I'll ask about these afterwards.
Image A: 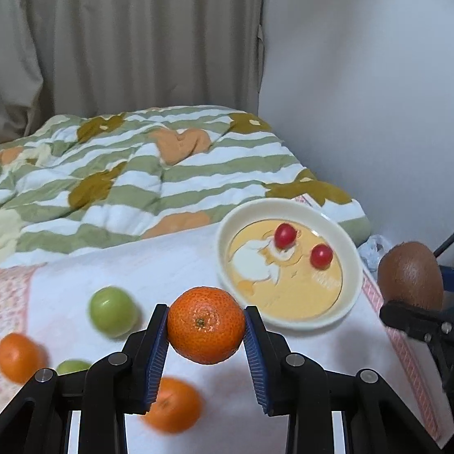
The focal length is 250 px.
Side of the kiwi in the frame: right.
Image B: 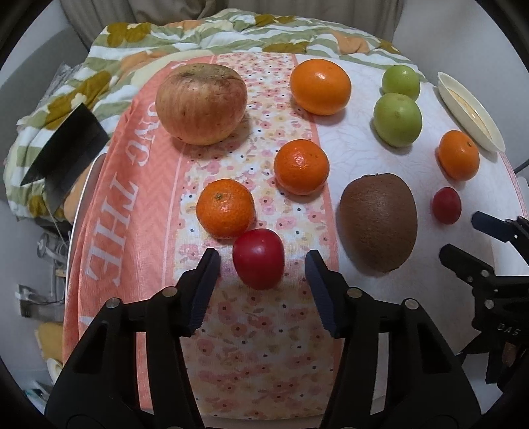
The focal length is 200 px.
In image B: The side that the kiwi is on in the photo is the right.
